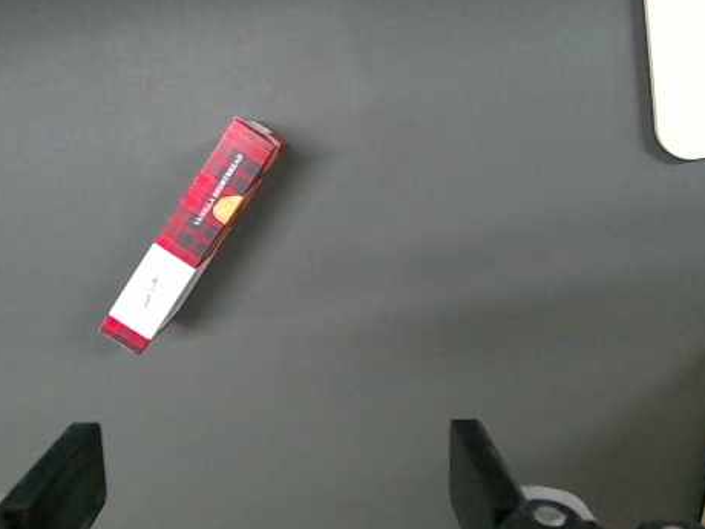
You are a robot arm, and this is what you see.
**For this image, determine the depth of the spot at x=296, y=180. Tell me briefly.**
Roughly 21.1 inches from the viewpoint.

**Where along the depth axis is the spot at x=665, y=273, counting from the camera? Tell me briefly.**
Maybe 22.5 inches.

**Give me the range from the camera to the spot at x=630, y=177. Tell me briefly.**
About 21.6 inches.

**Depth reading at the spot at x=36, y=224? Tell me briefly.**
Roughly 21.0 inches.

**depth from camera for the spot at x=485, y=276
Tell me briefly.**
About 22.2 inches from the camera.

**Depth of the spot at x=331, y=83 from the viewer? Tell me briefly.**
20.4 inches from the camera.

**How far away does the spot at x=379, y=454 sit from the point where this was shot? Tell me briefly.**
Depth: 23.6 inches.

